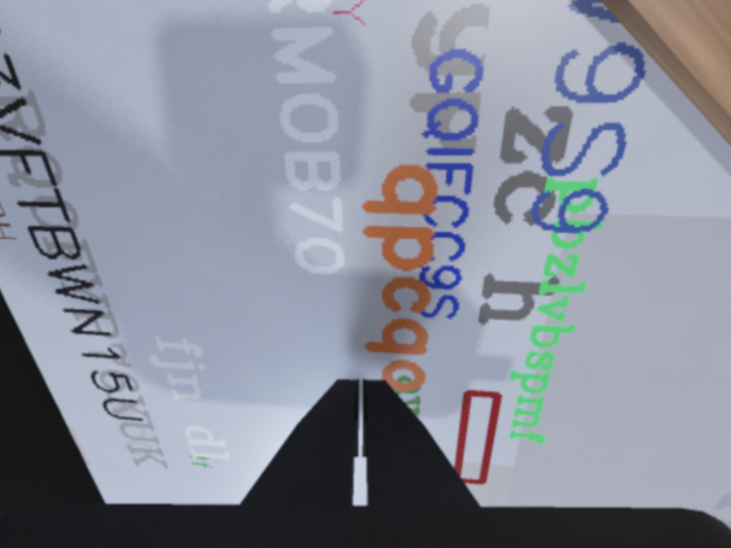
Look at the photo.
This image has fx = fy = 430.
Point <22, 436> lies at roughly 46 cm from the camera.
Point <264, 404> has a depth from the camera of 15 cm.
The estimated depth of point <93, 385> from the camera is 16 cm.
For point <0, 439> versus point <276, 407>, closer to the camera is point <276, 407>.
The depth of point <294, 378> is 15 cm.
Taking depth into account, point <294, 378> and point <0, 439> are 47 cm apart.
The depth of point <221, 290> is 13 cm.
